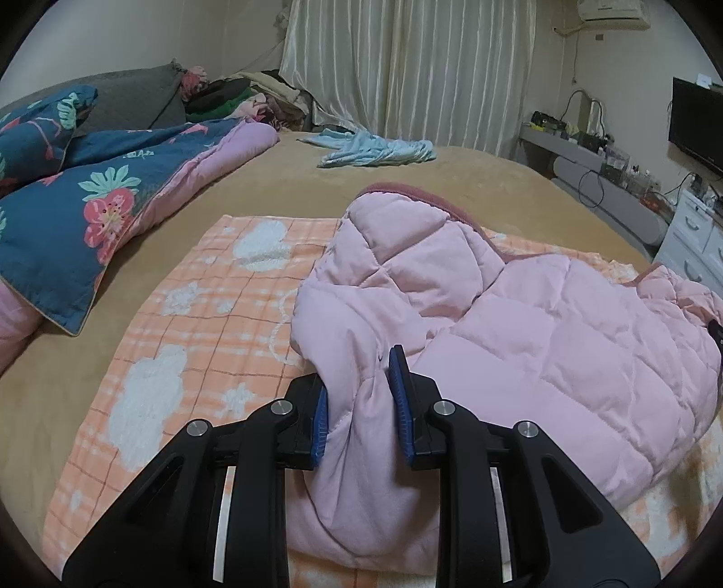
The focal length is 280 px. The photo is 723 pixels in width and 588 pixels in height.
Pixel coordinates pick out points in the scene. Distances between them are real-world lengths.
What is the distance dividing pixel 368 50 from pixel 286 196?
6.883ft

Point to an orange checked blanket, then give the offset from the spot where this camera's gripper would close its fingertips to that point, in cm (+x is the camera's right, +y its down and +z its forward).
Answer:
(190, 317), offset (-20.9, 0.2, 16.4)

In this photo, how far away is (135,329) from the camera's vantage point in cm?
26.9

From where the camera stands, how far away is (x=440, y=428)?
72 millimetres

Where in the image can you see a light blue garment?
(380, 150)

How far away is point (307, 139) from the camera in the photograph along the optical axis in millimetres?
1120

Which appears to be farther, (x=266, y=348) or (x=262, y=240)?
(x=262, y=240)

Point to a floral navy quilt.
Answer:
[82,212]

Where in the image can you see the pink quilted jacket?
(519, 326)

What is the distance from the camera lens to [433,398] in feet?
0.28

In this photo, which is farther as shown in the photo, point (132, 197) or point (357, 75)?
point (357, 75)

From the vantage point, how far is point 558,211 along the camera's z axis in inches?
28.09

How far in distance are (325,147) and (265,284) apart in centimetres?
90.2

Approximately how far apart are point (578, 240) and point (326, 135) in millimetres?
1129

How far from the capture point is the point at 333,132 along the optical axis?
1142 mm

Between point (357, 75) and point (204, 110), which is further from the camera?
point (357, 75)

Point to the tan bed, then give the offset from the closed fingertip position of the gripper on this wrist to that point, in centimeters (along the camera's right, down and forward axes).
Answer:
(361,175), offset (0.1, -35.1, 60.8)

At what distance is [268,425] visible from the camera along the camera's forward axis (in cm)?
6.9

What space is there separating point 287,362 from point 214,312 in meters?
0.12

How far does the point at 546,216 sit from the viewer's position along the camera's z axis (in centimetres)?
64.2

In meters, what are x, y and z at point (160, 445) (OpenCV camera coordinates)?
(-0.179, 0.140, 0.169)

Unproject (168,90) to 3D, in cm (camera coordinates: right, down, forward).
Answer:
(-117.0, -119.6, 105.4)
